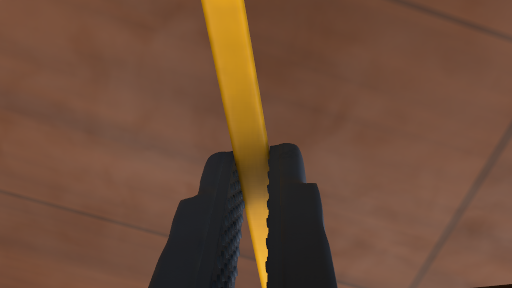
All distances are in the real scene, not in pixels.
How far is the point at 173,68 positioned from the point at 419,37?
10.8cm

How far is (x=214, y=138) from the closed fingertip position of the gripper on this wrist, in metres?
0.056

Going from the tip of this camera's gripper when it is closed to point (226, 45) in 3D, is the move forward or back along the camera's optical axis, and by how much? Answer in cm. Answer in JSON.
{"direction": "back", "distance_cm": 2.7}

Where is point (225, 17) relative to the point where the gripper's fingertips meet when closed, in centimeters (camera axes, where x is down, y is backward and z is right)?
(-4.7, 3.1, -0.9)

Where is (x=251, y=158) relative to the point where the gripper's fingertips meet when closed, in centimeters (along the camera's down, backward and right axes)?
(-0.5, 1.1, -0.2)

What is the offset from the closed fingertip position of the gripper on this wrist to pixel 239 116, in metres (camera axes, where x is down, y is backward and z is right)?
(-0.019, 0.018, -0.006)

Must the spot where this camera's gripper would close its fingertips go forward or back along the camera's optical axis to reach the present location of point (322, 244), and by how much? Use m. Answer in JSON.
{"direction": "back", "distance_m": 0.058}

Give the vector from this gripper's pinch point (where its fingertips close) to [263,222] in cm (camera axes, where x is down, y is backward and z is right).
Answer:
(1.8, 0.0, 0.2)

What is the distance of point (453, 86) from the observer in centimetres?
18.8

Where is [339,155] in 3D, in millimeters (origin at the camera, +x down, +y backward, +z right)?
(6, -204, 41)

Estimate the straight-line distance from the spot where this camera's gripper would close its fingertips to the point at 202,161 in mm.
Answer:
62

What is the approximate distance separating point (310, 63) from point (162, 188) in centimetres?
9.8

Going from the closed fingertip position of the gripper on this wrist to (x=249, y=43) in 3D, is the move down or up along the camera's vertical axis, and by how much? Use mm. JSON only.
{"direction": "up", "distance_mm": 40}

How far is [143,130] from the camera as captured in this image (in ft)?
0.665

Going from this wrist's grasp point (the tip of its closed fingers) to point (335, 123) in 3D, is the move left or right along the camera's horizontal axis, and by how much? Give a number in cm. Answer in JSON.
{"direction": "right", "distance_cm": 3.7}

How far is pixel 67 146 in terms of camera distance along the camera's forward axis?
0.682 ft

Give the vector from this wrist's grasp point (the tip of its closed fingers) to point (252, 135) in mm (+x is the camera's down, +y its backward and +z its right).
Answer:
(-13, 15, -1)

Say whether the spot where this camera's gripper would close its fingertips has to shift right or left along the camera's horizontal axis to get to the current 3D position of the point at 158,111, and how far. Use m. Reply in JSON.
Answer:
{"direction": "left", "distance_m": 0.046}

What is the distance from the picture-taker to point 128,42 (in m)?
0.185

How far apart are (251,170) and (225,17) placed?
0.167 feet
